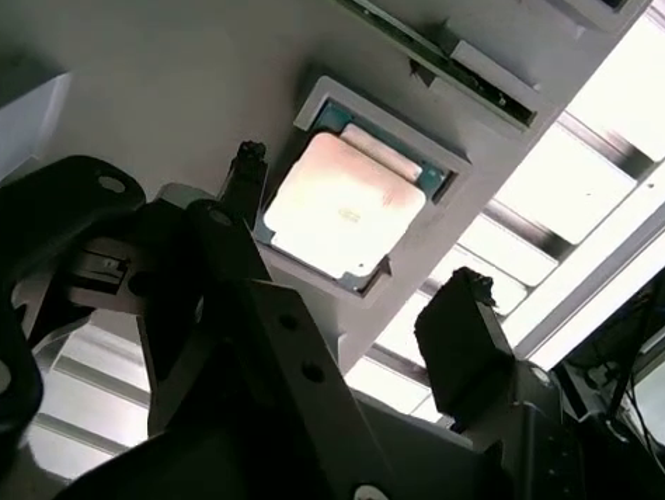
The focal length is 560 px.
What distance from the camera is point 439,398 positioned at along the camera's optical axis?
129mm

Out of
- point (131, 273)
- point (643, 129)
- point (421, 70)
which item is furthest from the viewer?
point (643, 129)

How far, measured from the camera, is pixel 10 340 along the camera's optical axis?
65mm

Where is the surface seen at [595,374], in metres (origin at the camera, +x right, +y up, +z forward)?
(0.602, -0.285, 1.277)

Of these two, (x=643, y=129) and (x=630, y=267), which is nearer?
(x=643, y=129)

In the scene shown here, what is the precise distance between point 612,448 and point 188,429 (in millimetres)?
77

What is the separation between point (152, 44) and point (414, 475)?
149 mm

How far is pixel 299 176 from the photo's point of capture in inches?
6.98

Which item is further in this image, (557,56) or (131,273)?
(557,56)

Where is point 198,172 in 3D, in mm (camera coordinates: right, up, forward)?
(-46, 27, 191)

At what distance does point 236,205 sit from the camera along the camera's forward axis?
0.127 m

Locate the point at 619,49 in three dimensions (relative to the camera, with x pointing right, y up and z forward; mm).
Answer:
(91, 63, 182)

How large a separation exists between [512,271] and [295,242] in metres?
0.091

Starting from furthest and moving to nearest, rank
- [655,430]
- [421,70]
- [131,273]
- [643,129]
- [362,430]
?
1. [655,430]
2. [643,129]
3. [421,70]
4. [131,273]
5. [362,430]

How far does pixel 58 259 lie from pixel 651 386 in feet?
4.486

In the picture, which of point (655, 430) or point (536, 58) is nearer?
point (536, 58)

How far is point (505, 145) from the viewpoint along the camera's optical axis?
7.37 inches

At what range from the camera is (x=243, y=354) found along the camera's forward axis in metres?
0.083

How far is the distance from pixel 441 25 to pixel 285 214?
7.4 cm

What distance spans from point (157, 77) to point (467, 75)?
9.4cm

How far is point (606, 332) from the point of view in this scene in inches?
46.31

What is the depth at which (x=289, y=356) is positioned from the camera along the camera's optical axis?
78 mm

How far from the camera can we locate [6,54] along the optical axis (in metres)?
0.171
